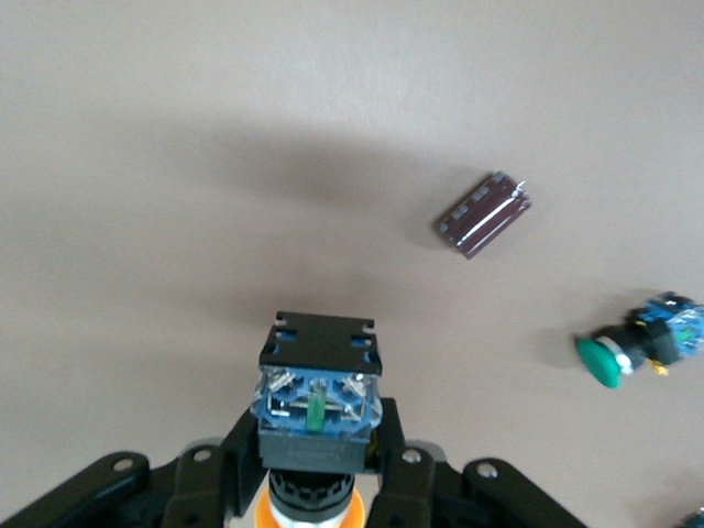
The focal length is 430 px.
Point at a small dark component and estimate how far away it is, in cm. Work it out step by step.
Location: (485, 216)
Endpoints: (447, 244), (517, 182)
Size in pixels = sqrt((517 - 447)**2 + (244 - 182)**2) = 94 px
Actual size ~ 5.5 cm
Distance = focal length * actual size / size in pixels = 430 * 5.5 / 94 = 25.2 cm
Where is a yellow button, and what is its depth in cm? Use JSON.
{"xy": [318, 400], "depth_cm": 12.2}
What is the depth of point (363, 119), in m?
0.261
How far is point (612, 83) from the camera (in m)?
0.259
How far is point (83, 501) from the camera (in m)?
0.097
